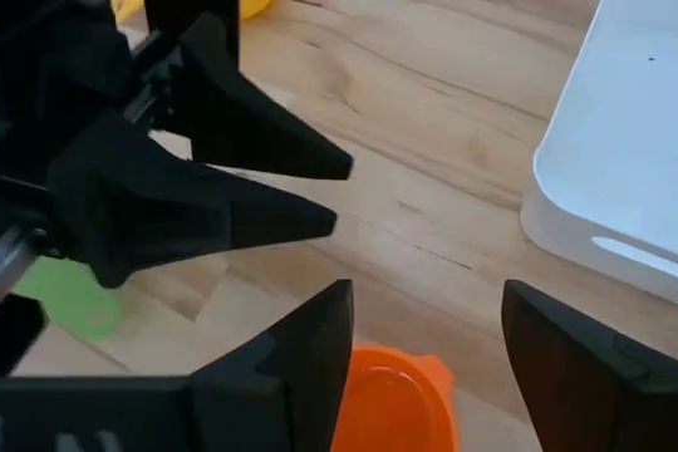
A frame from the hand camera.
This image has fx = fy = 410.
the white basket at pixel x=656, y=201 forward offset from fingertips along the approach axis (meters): 0.149
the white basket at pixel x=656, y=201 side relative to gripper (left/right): right
